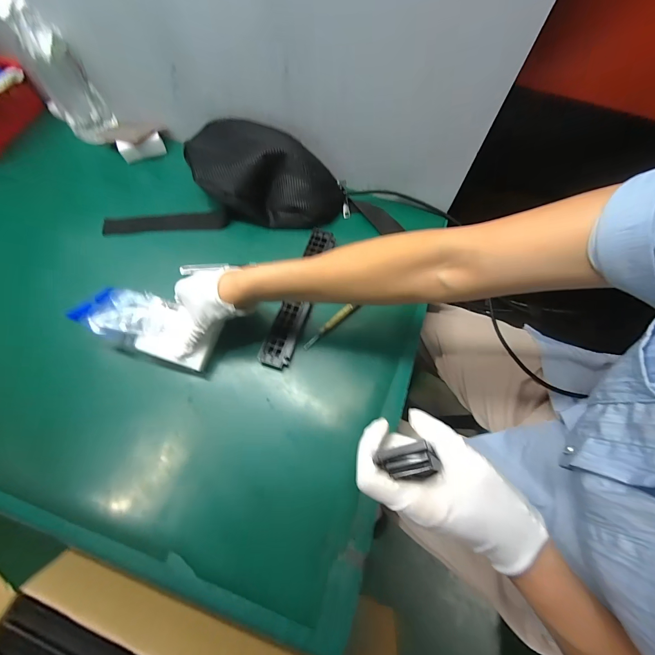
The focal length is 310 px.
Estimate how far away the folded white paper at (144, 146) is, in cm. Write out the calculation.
Edges: (118, 153), (164, 142)
Real span ~ 8.1 cm
Span in the image = sqrt((164 - 118)**2 + (153 - 142)**2) = 47 px
Depth = focal length * real span / span in the image = 310 * 8.1 / 47 = 53.4 cm
